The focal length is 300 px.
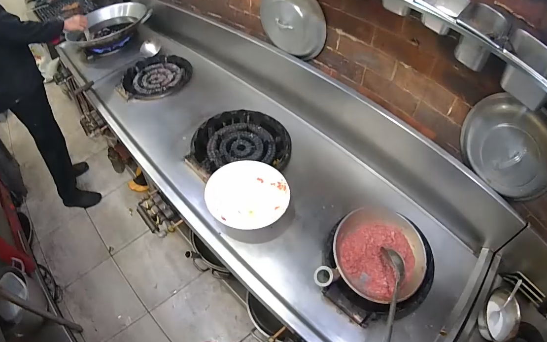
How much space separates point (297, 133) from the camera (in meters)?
1.071

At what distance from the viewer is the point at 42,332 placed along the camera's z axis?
0.973 metres

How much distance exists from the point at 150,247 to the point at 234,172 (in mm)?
959

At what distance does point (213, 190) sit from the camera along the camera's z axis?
2.682 ft

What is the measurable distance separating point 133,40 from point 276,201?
130.4cm

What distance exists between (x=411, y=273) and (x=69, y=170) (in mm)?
1817

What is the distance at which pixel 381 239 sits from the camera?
78.4cm

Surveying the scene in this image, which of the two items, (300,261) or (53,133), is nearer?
(300,261)

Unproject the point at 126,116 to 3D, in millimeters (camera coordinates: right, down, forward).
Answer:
(-577, -216, 1087)

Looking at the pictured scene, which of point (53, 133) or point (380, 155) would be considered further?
point (53, 133)

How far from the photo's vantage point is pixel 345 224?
815mm

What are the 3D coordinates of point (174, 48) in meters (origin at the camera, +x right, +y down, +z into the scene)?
(-0.519, -0.652, 1.459)

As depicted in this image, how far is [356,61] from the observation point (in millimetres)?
922

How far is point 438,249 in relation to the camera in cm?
81.4

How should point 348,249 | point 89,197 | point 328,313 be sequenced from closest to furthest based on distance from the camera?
point 328,313
point 348,249
point 89,197

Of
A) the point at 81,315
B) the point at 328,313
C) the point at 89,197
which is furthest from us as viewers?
the point at 89,197

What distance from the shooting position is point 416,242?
2.549 ft

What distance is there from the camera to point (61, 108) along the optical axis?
7.100ft

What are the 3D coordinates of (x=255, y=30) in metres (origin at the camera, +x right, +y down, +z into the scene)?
(-0.065, -0.587, 1.172)

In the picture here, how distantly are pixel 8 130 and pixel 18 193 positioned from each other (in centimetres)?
88.1

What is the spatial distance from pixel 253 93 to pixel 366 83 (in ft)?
1.569

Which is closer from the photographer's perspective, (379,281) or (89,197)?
(379,281)

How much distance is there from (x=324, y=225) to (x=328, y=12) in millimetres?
664
